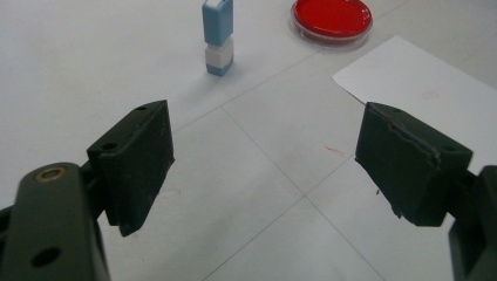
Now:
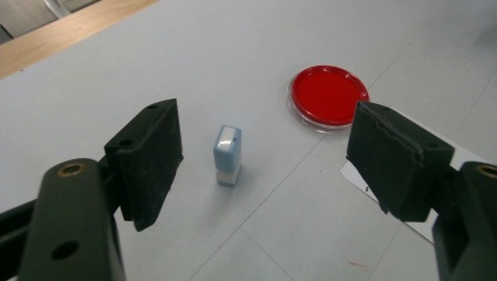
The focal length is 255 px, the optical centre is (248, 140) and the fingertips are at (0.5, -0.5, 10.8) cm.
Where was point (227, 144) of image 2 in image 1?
[216, 1]
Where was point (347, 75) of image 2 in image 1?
[349, 1]
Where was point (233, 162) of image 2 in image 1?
[221, 26]
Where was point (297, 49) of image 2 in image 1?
out of view
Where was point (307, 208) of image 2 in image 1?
[292, 101]
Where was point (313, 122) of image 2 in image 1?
[312, 33]
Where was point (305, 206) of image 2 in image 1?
[290, 99]
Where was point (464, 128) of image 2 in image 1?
[472, 59]
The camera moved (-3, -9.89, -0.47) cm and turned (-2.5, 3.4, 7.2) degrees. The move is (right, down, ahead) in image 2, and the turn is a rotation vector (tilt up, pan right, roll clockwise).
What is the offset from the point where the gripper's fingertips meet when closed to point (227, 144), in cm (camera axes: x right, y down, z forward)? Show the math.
Same point in image 1: (216, 1)
Lens distortion: small
Without the rotation = (216, 1) rotated by (2.5, -3.4, -7.2) degrees = (181, -9)
Shift in y = -9 − 144 = -153 px
Pixels from centre = -9 − 140 = -149 px
Depth = (focal length × move down − pixels from centre × move ahead) / shift = (255 × (-9.89) − (-149) × (-0.47)) / (-153) = (-2521.95 − 70.03) / (-153) = -2591.98 / (-153) = 16.9 cm
Right of the camera = (x − centre x) × depth / focal length = (227 − 248) × 16.9 / 255 = -1.4 cm
Down from the camera = (y − centre y) × depth / focal length = (144 − 140) × 16.9 / 255 = 0.3 cm
From the fingertips = (right, down, depth) − fingertips = (-1.4, 0.3, 16.9) − (0.5, -0.5, 10.8) = (-1.9, 0.8, 6.1) cm
Between the fingers? no
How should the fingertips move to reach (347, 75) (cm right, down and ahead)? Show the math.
Same point in image 1: (349, 1)
Lens distortion: small
Without the rotation = (349, 1) rotated by (2.5, -3.4, -7.2) degrees = (315, -22)
Shift in y = -22 − 75 = -97 px
Pixels from centre = -22 − 140 = -162 px
Depth = (focal length × move down − pixels from centre × move ahead) / shift = (255 × (-9.89) − (-162) × (-0.47)) / (-97) = (-2521.95 − 76.14) / (-97) = -2598.09 / (-97) = 26.8 cm
Right of the camera = (x − centre x) × depth / focal length = (347 − 248) × 26.8 / 255 = 10.4 cm
Down from the camera = (y − centre y) × depth / focal length = (75 − 140) × 26.8 / 255 = -6.8 cm
From the fingertips = (right, down, depth) − fingertips = (10.4, -6.8, 26.8) − (0.5, -0.5, 10.8) = (9.9, -6.3, 16.0) cm
Between the fingers? no
